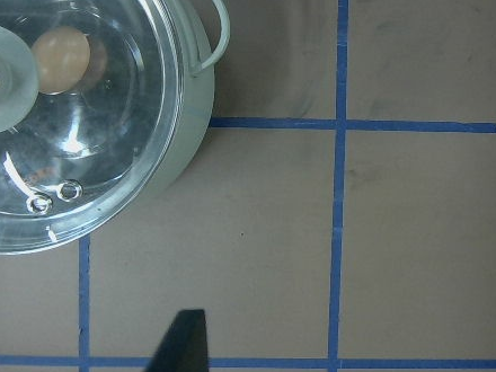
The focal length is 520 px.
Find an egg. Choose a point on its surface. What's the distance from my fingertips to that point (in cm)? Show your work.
Where the fingertips would meet: pixel (362, 317), depth ≈ 16.0 cm
Egg: pixel (61, 51), depth ≈ 41.7 cm
Ahead = object depth - fingertip depth = 41.7 - 16.0 = 25.7 cm
Right of the fingertips ≈ -22.4 cm
Down from the fingertips ≈ -11.6 cm
Distance = sqrt(ahead^2 + right^2 + down^2) = sqrt(25.7^2 + (-22.4)^2 + (-11.6)^2) = 36.0 cm
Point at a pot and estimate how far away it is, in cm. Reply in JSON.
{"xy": [88, 60], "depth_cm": 42.5}
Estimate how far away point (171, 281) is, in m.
0.51
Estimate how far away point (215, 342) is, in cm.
51.3
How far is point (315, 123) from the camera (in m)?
0.51
